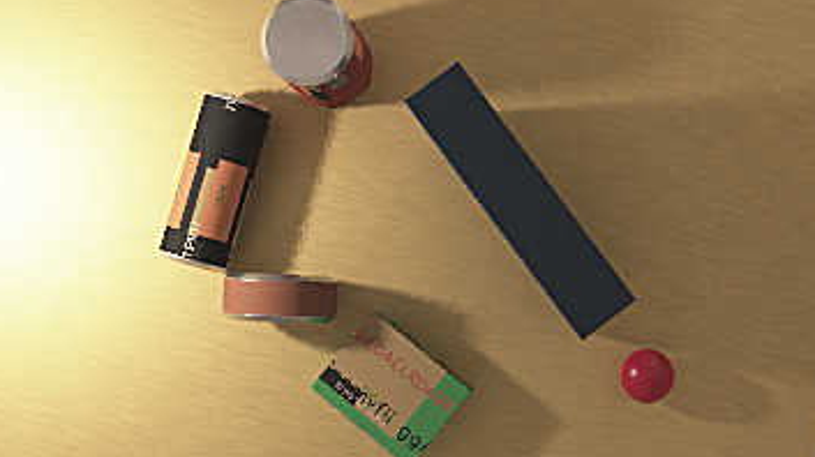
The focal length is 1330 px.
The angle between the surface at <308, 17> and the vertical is 90°.
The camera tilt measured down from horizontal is 84°.
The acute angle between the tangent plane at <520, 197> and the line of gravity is 90°.
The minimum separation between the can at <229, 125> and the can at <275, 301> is 0.9 cm.
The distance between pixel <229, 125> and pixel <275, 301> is 14.3 cm.
